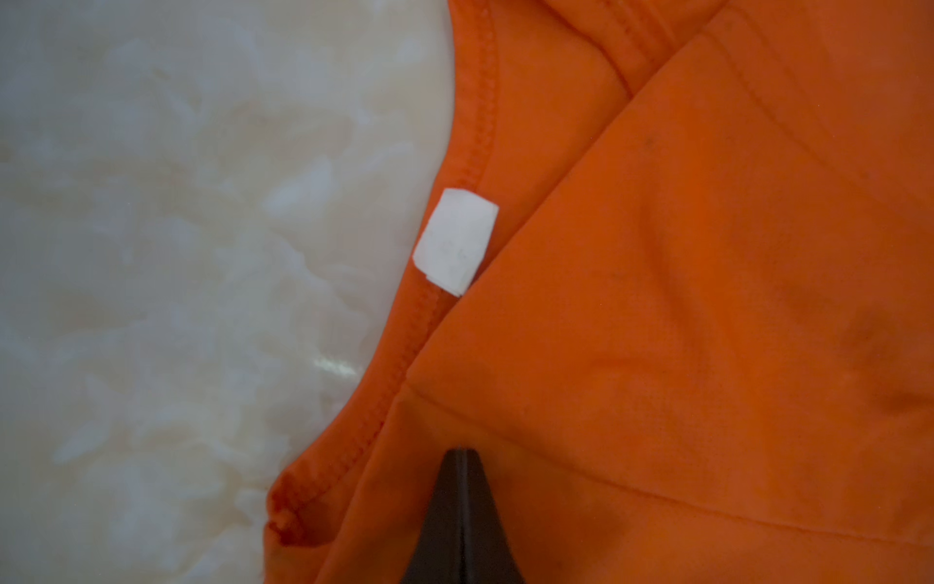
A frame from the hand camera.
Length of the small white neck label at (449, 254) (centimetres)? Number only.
2.7
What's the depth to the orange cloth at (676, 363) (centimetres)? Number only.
9.2
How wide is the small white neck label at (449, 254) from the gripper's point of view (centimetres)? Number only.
1.9
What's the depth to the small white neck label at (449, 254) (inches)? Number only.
3.7
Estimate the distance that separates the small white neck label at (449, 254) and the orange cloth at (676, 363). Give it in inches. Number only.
2.8
